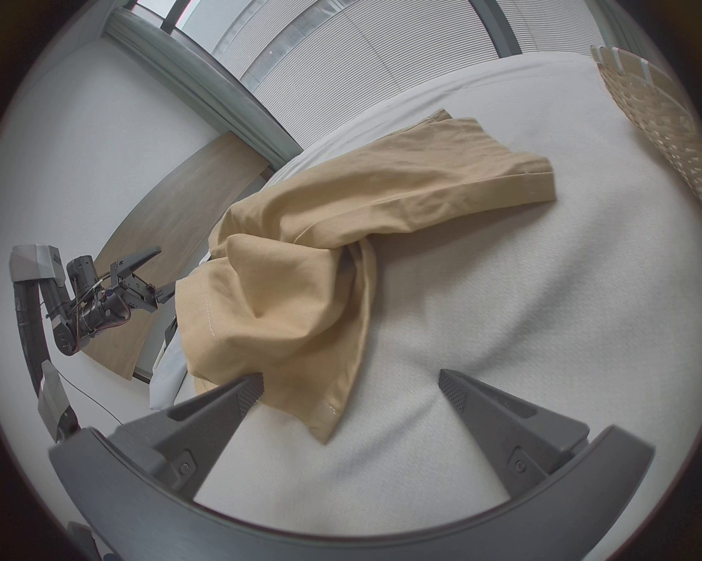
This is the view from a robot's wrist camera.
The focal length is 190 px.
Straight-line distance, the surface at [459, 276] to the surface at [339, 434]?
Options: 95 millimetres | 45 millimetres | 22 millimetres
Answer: 95 millimetres
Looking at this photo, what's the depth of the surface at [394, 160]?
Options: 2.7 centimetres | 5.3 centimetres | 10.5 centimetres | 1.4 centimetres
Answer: 10.5 centimetres
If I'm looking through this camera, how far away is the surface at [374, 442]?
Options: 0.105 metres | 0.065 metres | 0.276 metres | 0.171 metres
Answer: 0.065 metres
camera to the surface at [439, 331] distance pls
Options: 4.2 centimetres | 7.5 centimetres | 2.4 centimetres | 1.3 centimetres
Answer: 7.5 centimetres
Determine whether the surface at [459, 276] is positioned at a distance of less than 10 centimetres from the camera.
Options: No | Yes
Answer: Yes
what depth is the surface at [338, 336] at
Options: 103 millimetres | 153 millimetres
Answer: 103 millimetres
